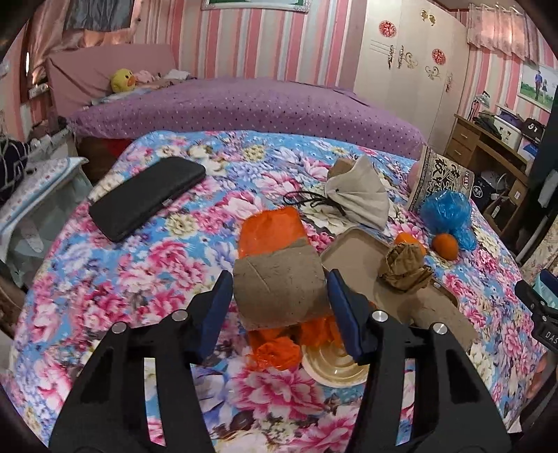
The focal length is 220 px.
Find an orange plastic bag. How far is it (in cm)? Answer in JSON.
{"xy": [270, 227], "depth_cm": 19.5}
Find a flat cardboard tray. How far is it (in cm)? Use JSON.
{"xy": [352, 251], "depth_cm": 20.2}
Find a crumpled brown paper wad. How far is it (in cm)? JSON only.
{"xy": [405, 267], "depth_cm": 15.2}
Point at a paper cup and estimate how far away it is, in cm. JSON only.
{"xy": [331, 368], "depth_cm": 10.8}
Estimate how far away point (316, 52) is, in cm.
206.7
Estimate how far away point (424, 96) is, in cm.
180.0
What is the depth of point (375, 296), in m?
0.164
